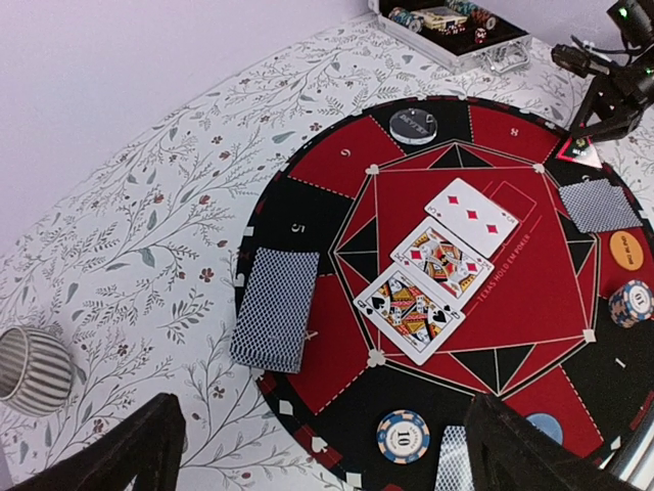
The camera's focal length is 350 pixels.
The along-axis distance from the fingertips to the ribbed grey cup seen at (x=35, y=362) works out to 11.1 cm.
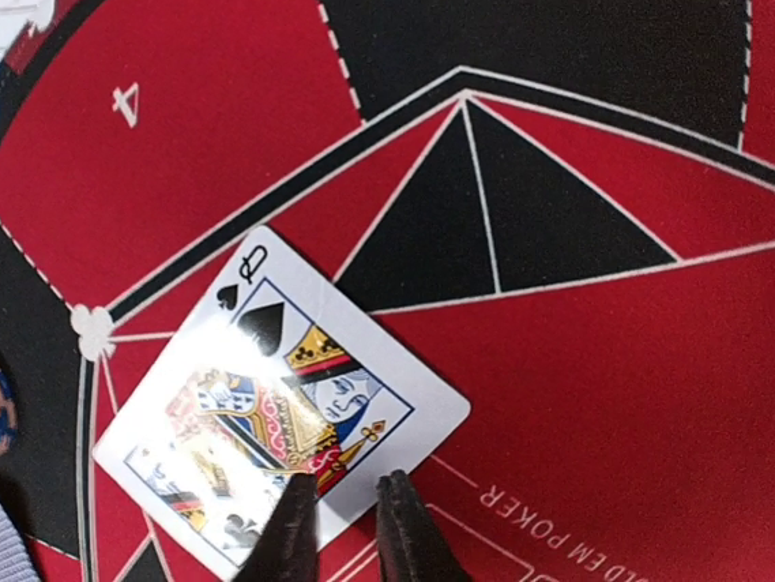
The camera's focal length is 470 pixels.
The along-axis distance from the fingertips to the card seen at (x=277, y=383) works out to 1.6 cm.
